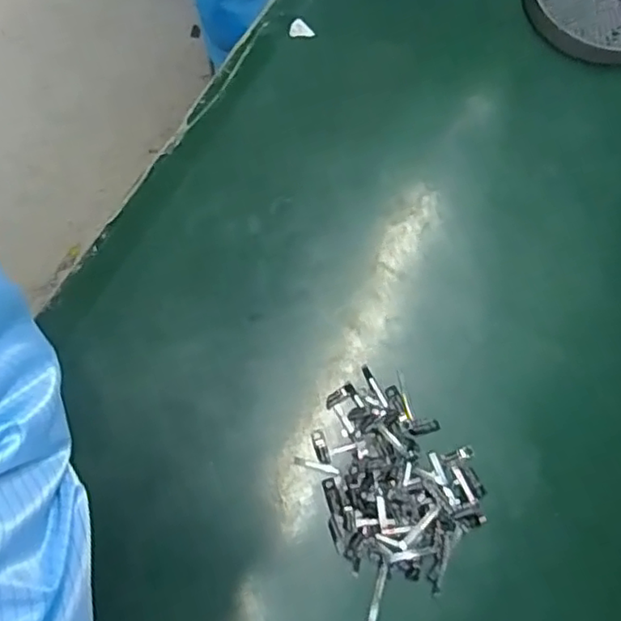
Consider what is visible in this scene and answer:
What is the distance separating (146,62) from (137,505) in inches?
47.17

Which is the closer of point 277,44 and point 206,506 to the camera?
point 206,506

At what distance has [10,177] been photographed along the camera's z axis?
3.965 ft

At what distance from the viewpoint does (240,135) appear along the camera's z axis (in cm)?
40.7

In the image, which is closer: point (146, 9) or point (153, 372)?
point (153, 372)

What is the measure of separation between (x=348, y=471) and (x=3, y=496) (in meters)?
0.17

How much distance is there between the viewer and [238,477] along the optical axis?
360 mm

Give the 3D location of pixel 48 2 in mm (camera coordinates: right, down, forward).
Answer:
(-614, -723, 1369)

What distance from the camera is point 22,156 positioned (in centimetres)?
122.7

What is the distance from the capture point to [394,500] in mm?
342

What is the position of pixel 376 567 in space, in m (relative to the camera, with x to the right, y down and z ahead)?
(0.034, 0.127, 0.336)

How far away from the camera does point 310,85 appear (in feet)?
1.40

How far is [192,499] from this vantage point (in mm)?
360

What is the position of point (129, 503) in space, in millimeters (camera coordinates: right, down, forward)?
(-98, 101, 357)

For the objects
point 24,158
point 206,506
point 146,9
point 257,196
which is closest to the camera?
point 206,506

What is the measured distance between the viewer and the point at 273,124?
413 mm

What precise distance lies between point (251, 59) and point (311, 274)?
169mm

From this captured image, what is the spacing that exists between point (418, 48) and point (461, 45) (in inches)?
1.35

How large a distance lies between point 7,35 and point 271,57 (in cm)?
118.4

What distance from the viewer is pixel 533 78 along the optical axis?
448 mm

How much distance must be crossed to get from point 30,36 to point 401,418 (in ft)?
4.47

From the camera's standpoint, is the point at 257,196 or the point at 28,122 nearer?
the point at 257,196

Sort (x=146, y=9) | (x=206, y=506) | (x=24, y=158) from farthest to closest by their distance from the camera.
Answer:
1. (x=146, y=9)
2. (x=24, y=158)
3. (x=206, y=506)
